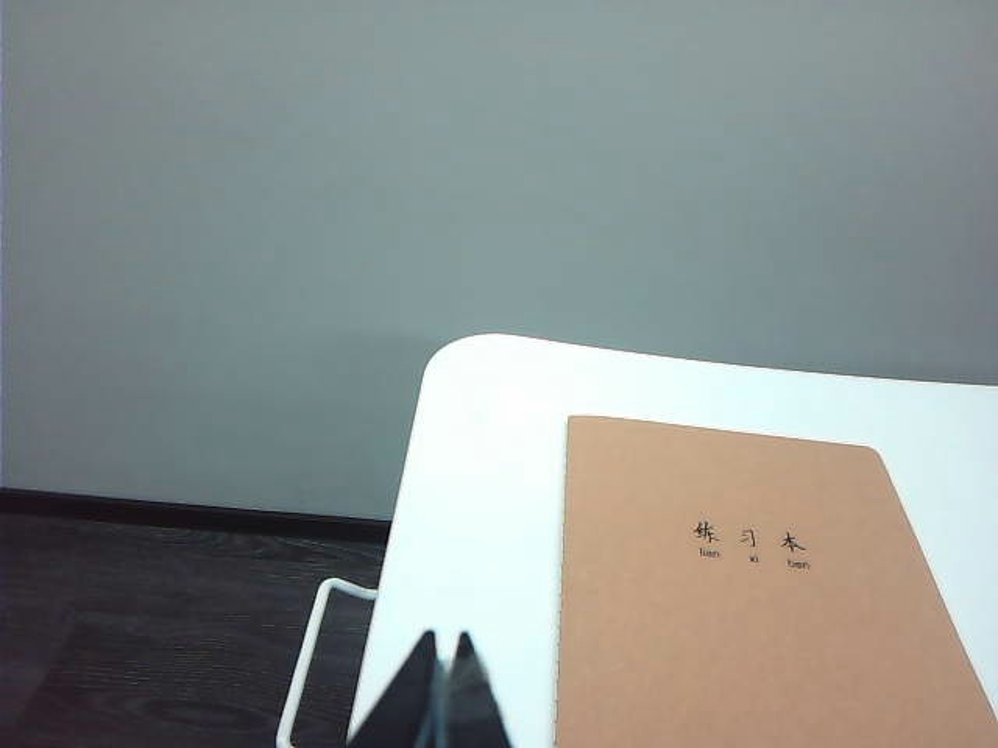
Please report the left/right offset of the notebook from the gripper. Use m.
=> right by 0.118
How far forward along the tool axis does the notebook sit relative to the gripper's fingertips (m)? Digits only.
=> 0.171
